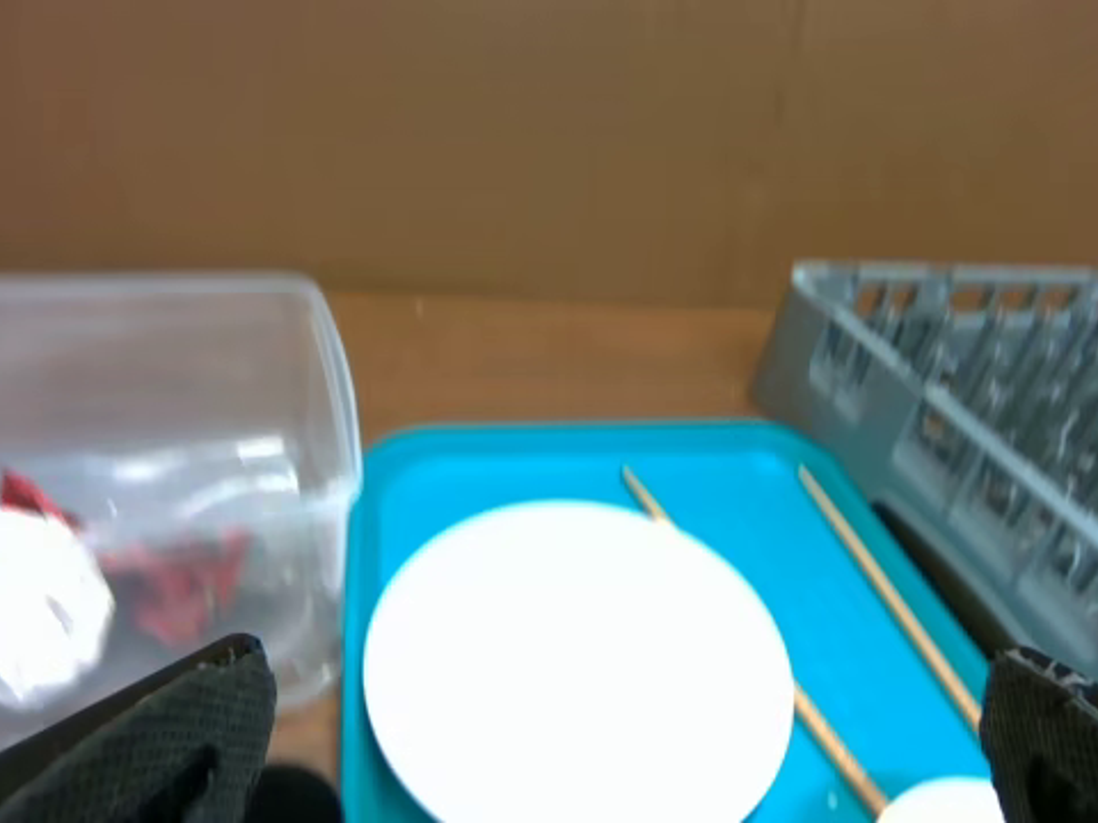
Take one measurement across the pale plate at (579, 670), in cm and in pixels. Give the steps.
Physical span: about 18.4 cm
Edge pixels: (364, 661), (788, 661)
Span in the image = 788 - 364 = 424 px
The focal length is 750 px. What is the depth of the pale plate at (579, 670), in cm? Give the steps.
Depth = focal length * physical span / span in the image = 750 * 18.4 / 424 = 32.5 cm
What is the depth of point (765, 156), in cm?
62.9
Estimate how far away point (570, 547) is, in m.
0.390
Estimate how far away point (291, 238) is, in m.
0.573
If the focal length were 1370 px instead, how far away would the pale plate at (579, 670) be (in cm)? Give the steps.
Depth = focal length * physical span / span in the image = 1370 * 18.4 / 424 = 59.5 cm
